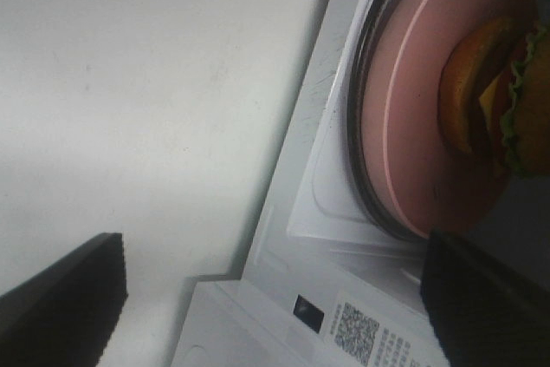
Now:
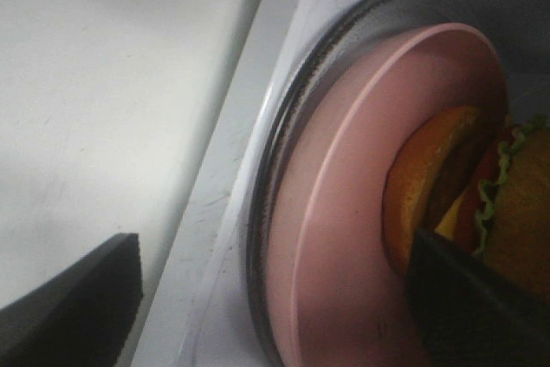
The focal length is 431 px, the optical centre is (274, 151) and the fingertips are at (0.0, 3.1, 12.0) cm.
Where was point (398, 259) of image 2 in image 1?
[450, 130]
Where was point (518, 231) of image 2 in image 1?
[541, 92]
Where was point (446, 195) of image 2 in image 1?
[487, 77]
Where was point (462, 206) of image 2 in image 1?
[499, 83]
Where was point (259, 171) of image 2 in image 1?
[354, 57]
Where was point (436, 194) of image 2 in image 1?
[480, 77]
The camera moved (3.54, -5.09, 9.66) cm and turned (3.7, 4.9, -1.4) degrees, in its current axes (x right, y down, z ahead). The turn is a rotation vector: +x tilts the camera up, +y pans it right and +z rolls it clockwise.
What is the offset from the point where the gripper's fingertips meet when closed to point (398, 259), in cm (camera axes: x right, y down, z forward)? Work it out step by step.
Match in image 1: (450, 130)
Lens distortion: small
Without the rotation = (450, 130) rotated by (-3.7, -4.9, 1.4) degrees = (408, 162)
Parallax in y = 162 − 259 = -97 px
Pixels from centre = 162 − 151 = 11 px
Depth = (focal length × move down − pixels from centre × move ahead) ÷ parallax = (431 × (-5.09) − 11 × 9.66) ÷ (-97) = (-2193.79 − 106.26) ÷ (-97) = -2300.05 ÷ (-97) = 23.7 cm
Right of the camera = (x − centre x) × depth ÷ focal length = (398 − 274) × 23.7 ÷ 431 = 6.8 cm
Down from the camera = (y − centre y) × depth ÷ focal length = (259 − 151) × 23.7 ÷ 431 = 5.9 cm
From the fingertips = (right, down, depth) − fingertips = (6.8, 5.9, 23.7) − (0.0, 3.1, 12.0) = (6.8, 2.8, 11.7) cm
Between the fingers? no
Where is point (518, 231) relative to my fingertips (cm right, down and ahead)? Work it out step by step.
Match in image 1: (541, 92)
Lens distortion: small
Without the rotation = (541, 92) rotated by (-3.7, -4.9, 1.4) degrees = (492, 128)
Parallax in y = 128 − 231 = -103 px
Pixels from centre = 128 − 151 = -23 px
Depth = (focal length × move down − pixels from centre × move ahead) ÷ parallax = (431 × (-5.09) − (-23) × 9.66) ÷ (-103) = (-2193.79 − (-222.18)) ÷ (-103) = -1971.61 ÷ (-103) = 19.1 cm
Right of the camera = (x − centre x) × depth ÷ focal length = (518 − 274) × 19.1 ÷ 431 = 10.8 cm
Down from the camera = (y − centre y) × depth ÷ focal length = (231 − 151) × 19.1 ÷ 431 = 3.5 cm
From the fingertips = (right, down, depth) − fingertips = (10.8, 3.5, 19.1) − (0.0, 3.1, 12.0) = (10.8, 0.4, 7.1) cm
Between the fingers? no
